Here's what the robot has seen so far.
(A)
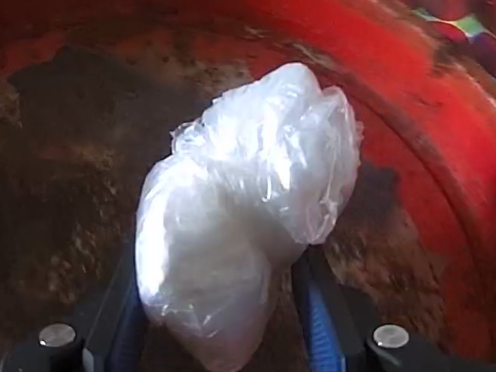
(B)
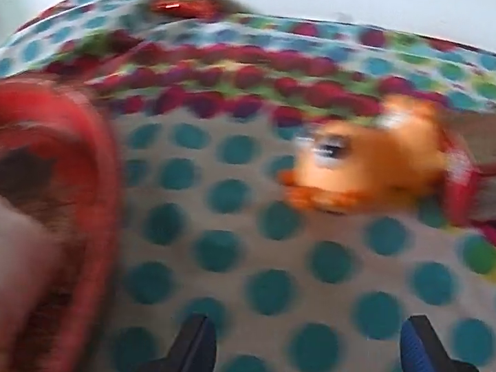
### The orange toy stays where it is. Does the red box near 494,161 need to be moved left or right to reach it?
left

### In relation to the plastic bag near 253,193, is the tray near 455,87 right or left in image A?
right

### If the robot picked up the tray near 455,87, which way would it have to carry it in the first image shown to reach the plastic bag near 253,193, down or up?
down

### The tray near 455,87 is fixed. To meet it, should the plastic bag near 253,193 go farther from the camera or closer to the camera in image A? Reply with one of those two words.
farther

